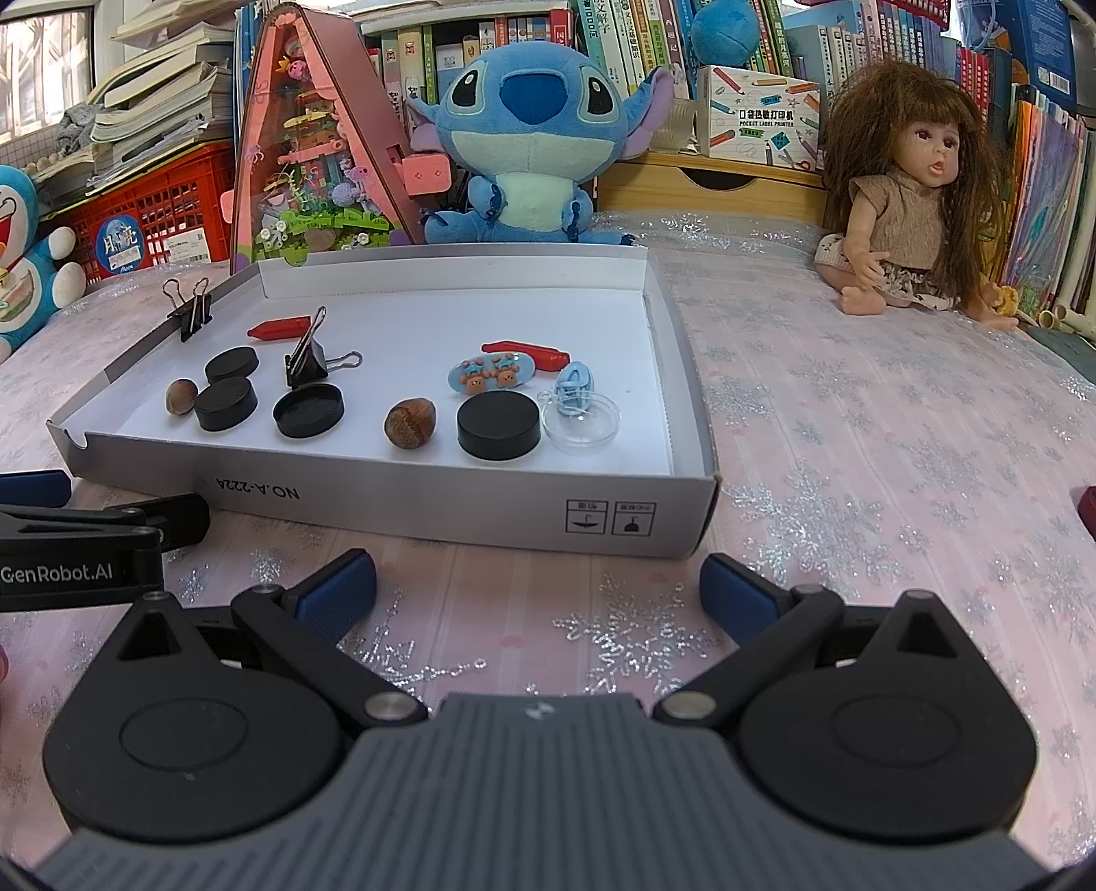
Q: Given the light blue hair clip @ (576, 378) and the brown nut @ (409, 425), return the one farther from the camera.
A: The light blue hair clip, I'd say.
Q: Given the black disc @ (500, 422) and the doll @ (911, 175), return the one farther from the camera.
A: The doll, I'd say.
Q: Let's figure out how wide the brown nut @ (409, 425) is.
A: I'd put it at 2.1cm.
